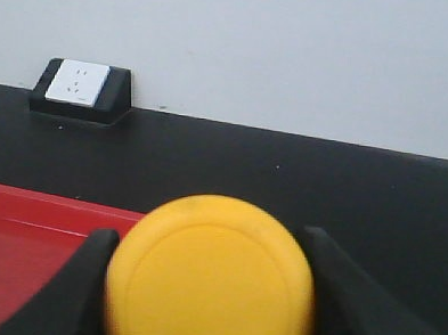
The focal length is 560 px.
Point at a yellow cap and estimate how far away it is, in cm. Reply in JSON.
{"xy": [210, 284], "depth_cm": 9.4}
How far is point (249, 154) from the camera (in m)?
0.843
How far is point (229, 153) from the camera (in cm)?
84.3
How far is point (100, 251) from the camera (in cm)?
10.4
